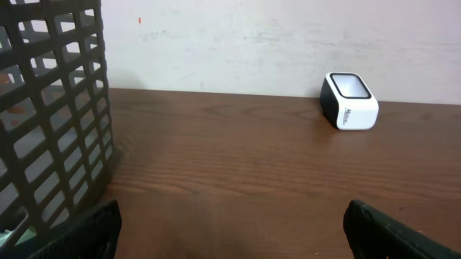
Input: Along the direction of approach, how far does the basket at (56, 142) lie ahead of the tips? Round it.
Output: Roughly 10 cm.
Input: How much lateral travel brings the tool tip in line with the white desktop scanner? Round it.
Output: 23 cm to the right, approximately.
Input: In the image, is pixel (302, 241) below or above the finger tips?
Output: In the image, pixel (302, 241) is below the finger tips.
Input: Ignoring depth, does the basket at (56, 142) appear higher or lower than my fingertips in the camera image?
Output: The basket at (56, 142) is higher in the camera image.
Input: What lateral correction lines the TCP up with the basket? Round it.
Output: Roughly 15 cm to the left.
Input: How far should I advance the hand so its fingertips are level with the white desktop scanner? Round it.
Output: Something like 37 cm.
